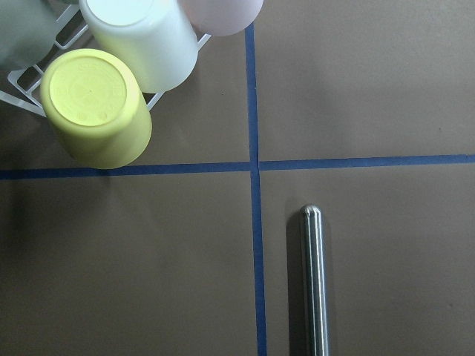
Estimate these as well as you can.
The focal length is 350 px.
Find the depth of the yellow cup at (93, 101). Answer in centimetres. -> Its depth is about 20.9 centimetres.
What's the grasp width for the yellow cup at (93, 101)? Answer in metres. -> Somewhere near 0.058 metres.
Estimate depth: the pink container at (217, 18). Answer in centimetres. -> It's roughly 27.0 centimetres from the lens.
